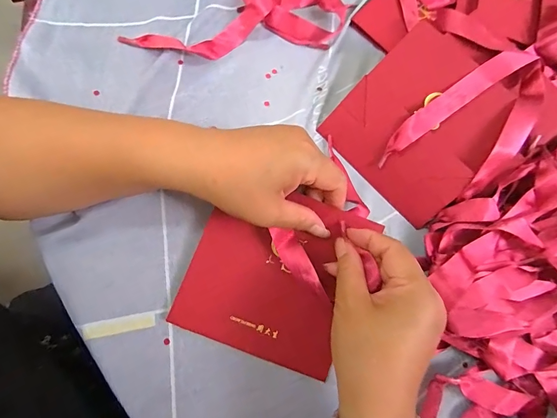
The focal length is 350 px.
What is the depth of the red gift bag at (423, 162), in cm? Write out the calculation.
Opposite edges: (491, 53), (365, 179)
Actual span: about 16.7 cm
Span in pixels = sqrt((491 - 365)^2 + (179 - 53)^2) = 178 px
Depth = focal length * actual span / span in pixels = 350 * 16.7 / 178 = 32.8 cm
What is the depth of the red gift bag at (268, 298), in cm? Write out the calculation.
Opposite edges: (172, 305), (330, 366)
Actual span: about 14.0 cm
Span in pixels = sqrt((330 - 172)^2 + (366 - 305)^2) = 169 px
Depth = focal length * actual span / span in pixels = 350 * 14.0 / 169 = 29.0 cm
